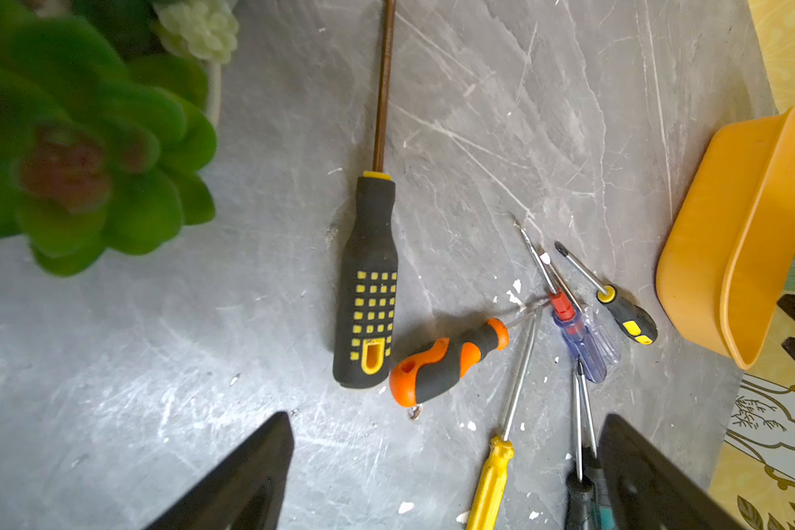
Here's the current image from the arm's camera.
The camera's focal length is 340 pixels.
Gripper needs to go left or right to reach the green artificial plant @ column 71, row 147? Left
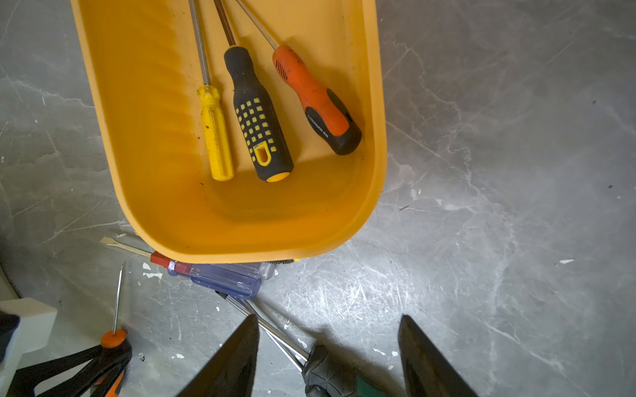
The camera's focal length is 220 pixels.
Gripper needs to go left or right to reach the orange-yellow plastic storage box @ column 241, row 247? Left
